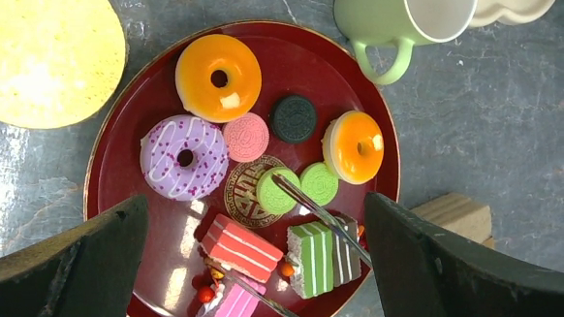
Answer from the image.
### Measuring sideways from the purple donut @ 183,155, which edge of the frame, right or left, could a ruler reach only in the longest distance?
Right.

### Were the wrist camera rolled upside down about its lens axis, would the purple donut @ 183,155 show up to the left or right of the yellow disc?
Left.

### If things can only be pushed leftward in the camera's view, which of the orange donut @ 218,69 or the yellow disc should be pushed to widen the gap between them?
The yellow disc.

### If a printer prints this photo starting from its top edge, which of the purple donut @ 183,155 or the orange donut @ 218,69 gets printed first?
The orange donut.

